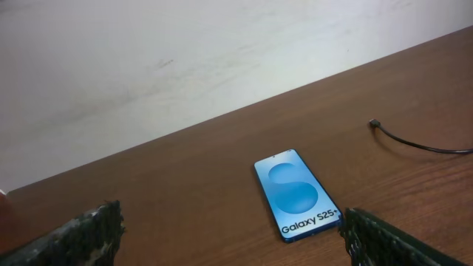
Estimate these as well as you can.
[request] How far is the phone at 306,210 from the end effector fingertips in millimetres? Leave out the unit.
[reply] 227
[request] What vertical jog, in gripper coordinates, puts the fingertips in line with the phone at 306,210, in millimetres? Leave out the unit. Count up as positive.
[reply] -144
